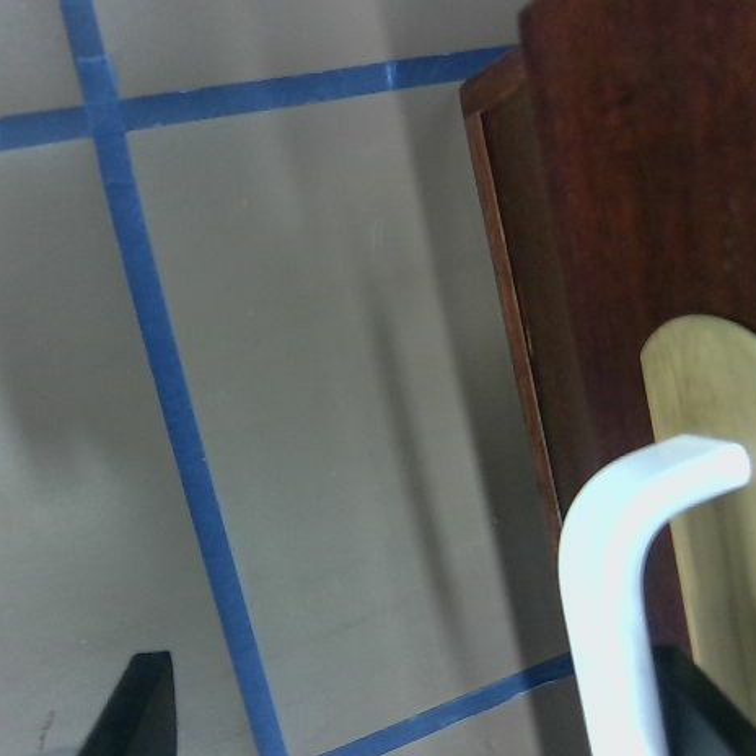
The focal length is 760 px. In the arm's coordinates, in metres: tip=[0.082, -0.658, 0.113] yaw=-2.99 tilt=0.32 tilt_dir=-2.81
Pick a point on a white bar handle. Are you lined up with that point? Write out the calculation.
White bar handle: at (611, 603)
Spot straight below the gripper: (277, 541)
Offset right in the picture ≈ 0.027 m
Offset up in the picture ≈ 0.021 m (measured in the arm's xy plane; from this camera angle, the point appears below the landing spot)
Picture right, in the arm's axes = (cos(yaw), sin(yaw)) = (cos(-2.99), sin(-2.99)) = (-0.989, -0.151)
Picture up, in the arm's axes = (-sin(yaw), cos(yaw)) = (0.151, -0.989)
Move = offset right * picture right + offset up * picture up = 0.027 * (-0.989, -0.151) + 0.021 * (0.151, -0.989) = (-0.024, -0.025) m
New position = tip + move = (0.082, -0.658) + (-0.024, -0.025) = (0.058, -0.683) m
Length of the move = sqrt((-0.024)^2 + (-0.025)^2) = 0.035 m
Lined up (within 0.02 m)? 0.035 >= 0.02, so no
